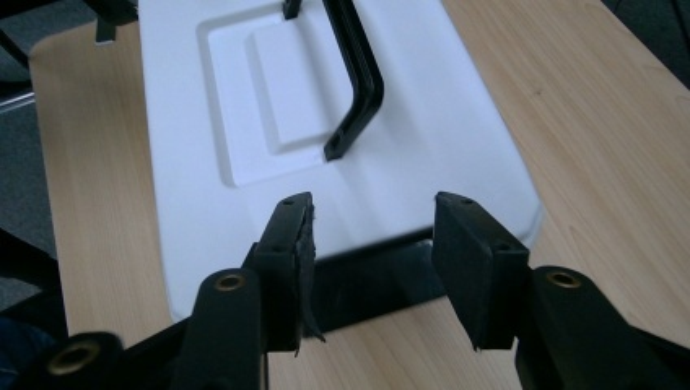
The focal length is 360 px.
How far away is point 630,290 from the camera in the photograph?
27.9 centimetres

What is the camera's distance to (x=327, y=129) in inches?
7.13

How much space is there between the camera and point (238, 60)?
0.662 ft

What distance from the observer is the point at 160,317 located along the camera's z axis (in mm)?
288

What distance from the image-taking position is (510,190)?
6.56 inches

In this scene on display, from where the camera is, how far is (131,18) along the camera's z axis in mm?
267

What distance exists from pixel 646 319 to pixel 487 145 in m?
0.224

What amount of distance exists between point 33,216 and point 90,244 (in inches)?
38.00

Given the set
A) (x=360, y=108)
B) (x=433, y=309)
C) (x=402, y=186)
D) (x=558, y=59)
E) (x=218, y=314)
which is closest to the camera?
(x=218, y=314)

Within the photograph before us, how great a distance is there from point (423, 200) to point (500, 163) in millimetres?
43

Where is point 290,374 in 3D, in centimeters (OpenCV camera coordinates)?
(-4.1, 13.7, 26.8)

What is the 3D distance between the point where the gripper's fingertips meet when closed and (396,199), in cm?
5.7

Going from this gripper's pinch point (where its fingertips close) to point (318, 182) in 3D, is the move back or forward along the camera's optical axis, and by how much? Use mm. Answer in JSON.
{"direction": "forward", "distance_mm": 60}

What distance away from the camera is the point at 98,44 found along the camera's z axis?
39.9 centimetres

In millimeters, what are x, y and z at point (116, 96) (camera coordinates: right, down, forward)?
(-242, -104, 373)

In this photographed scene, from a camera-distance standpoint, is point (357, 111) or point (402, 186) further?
point (402, 186)

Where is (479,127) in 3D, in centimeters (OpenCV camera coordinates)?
(6.8, -3.4, 17.8)

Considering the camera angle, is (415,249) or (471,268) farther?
(415,249)

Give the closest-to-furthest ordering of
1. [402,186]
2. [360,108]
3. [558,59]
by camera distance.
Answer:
[360,108] < [402,186] < [558,59]

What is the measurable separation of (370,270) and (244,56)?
140 mm

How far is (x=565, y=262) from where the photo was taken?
0.945 feet

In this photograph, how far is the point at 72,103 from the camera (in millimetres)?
372

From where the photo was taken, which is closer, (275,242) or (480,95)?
(275,242)

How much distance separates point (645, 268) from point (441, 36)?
25.6cm

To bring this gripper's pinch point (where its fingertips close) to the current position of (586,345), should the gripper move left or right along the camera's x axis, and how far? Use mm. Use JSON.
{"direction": "right", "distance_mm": 27}

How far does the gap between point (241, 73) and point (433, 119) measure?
0.358 feet

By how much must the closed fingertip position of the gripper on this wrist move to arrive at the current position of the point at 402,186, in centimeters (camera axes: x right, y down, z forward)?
(1.9, -1.1, 5.7)
